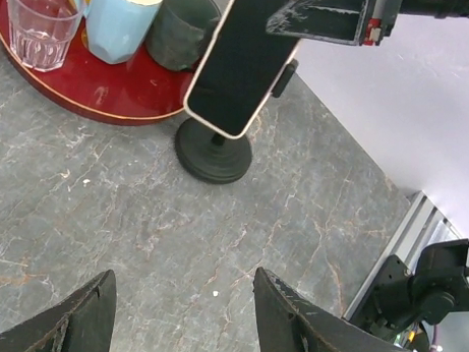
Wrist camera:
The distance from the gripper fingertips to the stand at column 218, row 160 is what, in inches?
I estimate 16.3 inches.
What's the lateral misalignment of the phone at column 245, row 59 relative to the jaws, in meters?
0.058 meters right to line up with the phone at column 245, row 59.
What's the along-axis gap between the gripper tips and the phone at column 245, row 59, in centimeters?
About 29.3 centimeters along the axis.
